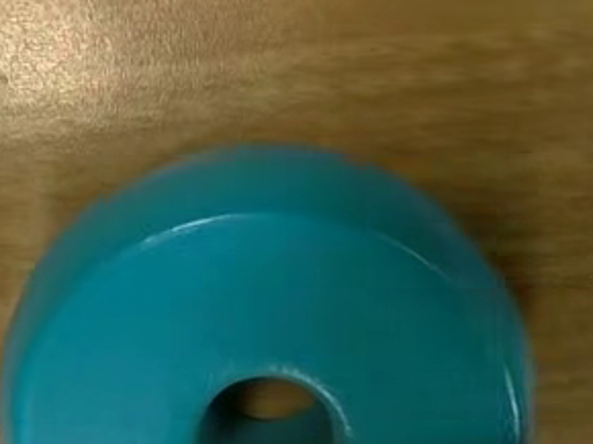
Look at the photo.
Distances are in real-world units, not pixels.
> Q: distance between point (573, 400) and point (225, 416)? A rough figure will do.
5 cm
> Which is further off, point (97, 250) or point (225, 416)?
point (225, 416)
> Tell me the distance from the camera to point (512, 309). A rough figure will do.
9 cm
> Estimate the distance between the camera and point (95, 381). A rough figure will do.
9 cm
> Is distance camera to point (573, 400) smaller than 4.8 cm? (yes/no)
no
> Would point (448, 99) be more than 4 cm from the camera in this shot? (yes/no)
yes
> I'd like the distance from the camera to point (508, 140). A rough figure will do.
10 cm
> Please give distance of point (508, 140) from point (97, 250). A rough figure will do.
5 cm
